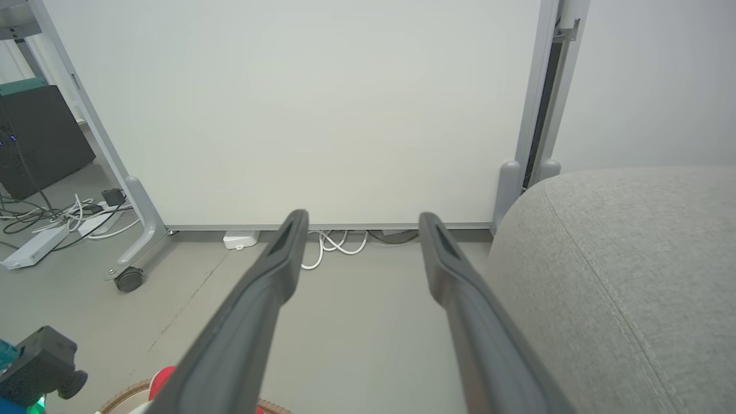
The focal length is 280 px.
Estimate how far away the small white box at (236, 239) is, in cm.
80.7
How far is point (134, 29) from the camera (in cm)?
54.9
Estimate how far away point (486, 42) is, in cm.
49.4
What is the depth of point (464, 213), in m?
0.697
